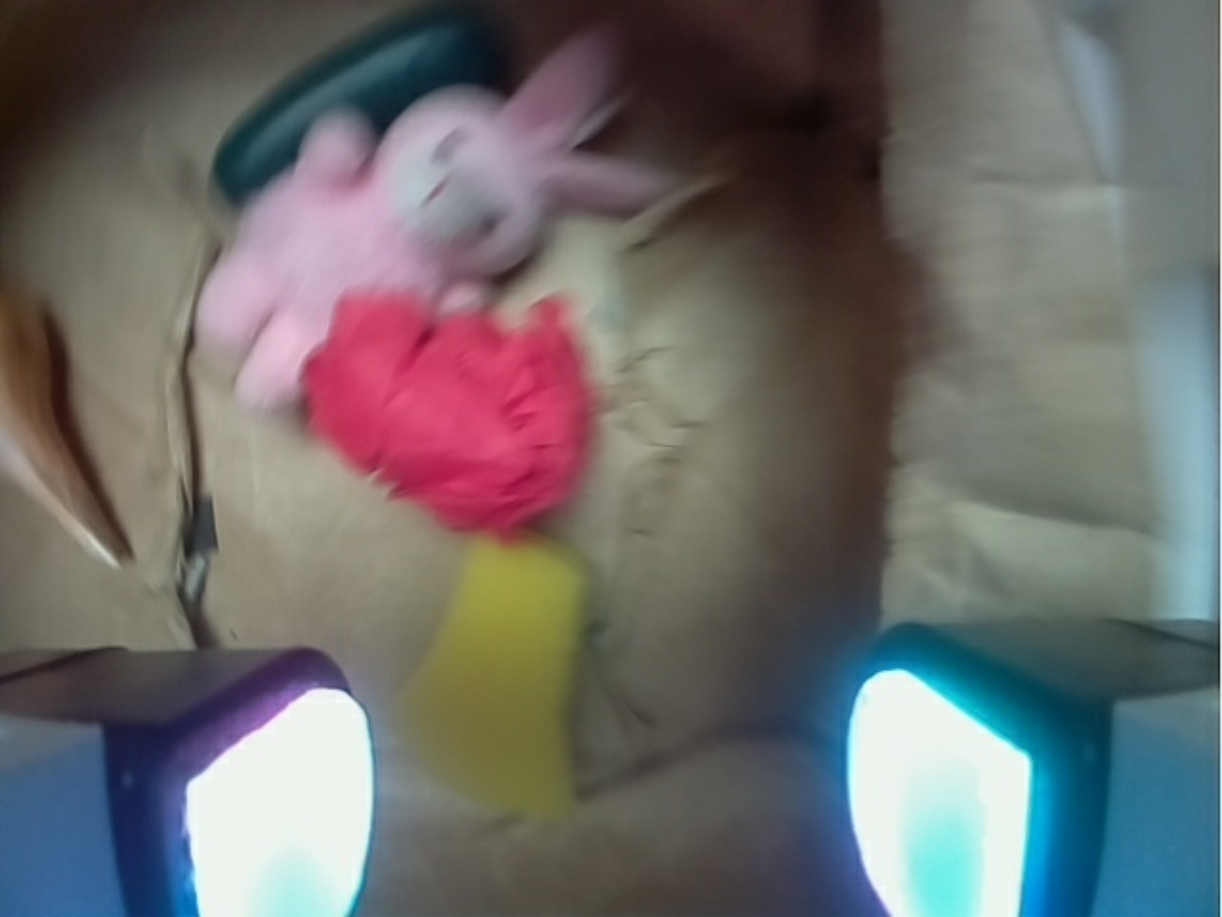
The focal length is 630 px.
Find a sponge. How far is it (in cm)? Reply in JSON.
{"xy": [485, 705], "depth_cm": 12.9}
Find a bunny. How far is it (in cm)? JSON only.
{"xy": [430, 211], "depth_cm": 11.8}
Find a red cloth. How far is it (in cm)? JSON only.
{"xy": [464, 411], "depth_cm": 10.7}
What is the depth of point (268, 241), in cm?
12.1
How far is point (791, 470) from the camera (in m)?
0.155
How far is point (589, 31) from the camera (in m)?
0.137
